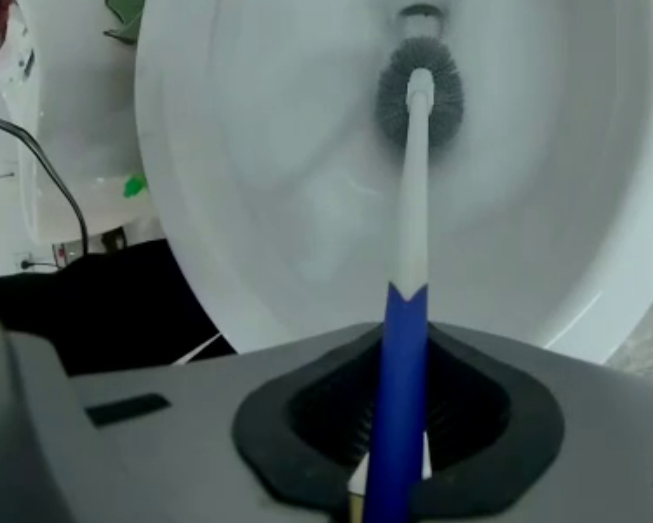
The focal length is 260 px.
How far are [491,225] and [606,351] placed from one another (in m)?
0.12

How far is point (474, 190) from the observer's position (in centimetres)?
18.6

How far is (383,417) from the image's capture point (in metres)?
0.09

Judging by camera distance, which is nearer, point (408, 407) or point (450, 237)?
point (408, 407)

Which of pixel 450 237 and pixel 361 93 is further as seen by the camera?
pixel 361 93

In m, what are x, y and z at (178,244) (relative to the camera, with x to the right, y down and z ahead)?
(-0.089, -0.007, 0.161)

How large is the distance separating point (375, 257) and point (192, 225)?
0.13m

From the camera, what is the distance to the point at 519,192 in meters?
0.15

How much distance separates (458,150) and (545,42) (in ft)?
0.41

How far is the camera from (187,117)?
0.507 feet

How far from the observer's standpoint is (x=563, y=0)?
7.7 centimetres

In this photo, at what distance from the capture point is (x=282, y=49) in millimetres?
219

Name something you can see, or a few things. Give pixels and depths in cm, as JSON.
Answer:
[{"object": "bowl", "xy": [605, 108], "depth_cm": 6.5}, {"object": "toilet brush", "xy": [411, 168], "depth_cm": 12.3}]

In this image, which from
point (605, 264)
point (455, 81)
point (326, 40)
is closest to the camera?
point (605, 264)

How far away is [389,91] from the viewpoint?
0.630ft

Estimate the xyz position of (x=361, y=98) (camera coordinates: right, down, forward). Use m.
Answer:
(0.031, -0.184, 0.264)

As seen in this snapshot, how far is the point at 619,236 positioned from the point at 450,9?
0.34 m

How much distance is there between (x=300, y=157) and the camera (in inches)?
9.31
